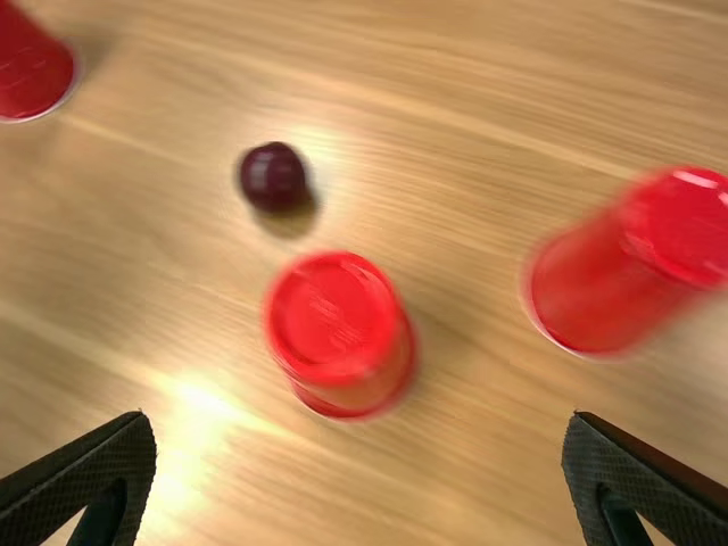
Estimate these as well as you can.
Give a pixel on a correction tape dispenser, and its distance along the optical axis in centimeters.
Can't see any correction tape dispenser.
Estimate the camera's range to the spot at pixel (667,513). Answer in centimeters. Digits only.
6.3
